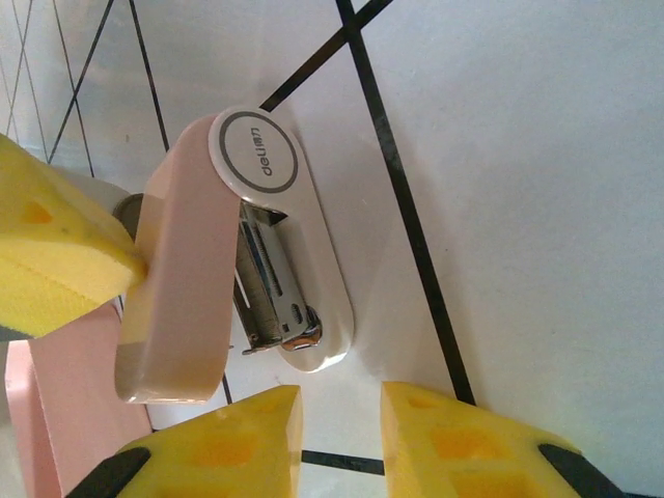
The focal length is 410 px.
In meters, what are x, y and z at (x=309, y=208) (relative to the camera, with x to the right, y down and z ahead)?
(-0.005, -0.011, 0.099)

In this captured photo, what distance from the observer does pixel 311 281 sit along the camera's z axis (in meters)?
0.097

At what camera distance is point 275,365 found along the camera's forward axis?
12.8cm

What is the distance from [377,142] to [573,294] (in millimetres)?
49

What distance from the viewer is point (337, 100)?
0.314ft

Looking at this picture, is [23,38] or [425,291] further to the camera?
[23,38]

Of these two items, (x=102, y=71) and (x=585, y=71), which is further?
(x=102, y=71)

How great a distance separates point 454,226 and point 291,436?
0.050 meters

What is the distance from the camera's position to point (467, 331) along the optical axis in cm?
8.0

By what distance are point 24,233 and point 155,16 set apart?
125 millimetres

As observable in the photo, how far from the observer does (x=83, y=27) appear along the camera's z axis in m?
0.216

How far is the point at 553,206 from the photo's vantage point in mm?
66

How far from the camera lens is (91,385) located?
206 mm

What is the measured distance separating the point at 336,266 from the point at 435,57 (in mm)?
50

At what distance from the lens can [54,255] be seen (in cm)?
7.1

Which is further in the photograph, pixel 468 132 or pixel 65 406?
pixel 65 406

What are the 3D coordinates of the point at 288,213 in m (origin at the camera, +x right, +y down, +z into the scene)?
(-0.010, -0.009, 0.095)

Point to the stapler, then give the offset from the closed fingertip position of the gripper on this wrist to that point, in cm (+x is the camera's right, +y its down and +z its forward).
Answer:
(198, 260), offset (-2.8, -3.3, -1.5)
